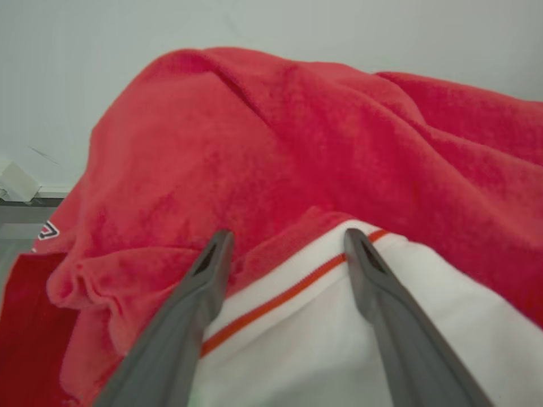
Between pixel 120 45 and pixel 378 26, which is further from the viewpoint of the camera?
pixel 120 45

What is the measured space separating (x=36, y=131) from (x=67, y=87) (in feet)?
0.24

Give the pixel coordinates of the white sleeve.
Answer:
(344, 338)

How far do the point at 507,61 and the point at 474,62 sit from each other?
1.37 inches

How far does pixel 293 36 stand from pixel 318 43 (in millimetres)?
31

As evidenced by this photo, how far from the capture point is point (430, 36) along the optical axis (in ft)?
0.95

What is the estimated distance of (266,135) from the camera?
0.14 m

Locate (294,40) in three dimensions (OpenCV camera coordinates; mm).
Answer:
(27, -195, 325)

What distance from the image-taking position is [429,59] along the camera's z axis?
1.008 ft

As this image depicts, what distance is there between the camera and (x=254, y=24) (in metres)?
0.32

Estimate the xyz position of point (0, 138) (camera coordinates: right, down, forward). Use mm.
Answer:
(-368, -88, 371)

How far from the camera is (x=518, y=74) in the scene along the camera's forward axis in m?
0.29

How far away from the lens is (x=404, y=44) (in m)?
0.30

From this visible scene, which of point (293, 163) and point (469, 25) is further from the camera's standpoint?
point (469, 25)

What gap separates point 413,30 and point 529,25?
0.11m

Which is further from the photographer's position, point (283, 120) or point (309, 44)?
point (309, 44)

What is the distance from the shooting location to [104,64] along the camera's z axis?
1.177ft

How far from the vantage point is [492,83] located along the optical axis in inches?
12.26
